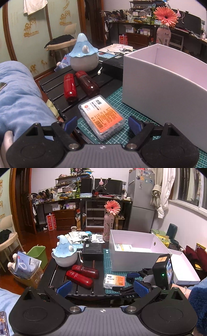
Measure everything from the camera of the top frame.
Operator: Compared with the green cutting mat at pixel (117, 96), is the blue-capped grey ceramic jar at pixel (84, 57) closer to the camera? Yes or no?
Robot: No.
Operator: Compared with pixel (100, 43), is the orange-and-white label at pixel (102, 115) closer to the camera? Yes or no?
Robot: Yes.
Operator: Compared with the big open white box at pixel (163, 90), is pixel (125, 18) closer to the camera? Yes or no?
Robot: No.
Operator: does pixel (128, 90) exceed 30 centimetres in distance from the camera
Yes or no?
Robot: No.
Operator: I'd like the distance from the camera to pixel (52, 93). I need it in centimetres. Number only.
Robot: 27.9
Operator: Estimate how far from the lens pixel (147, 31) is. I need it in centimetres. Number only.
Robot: 156.1
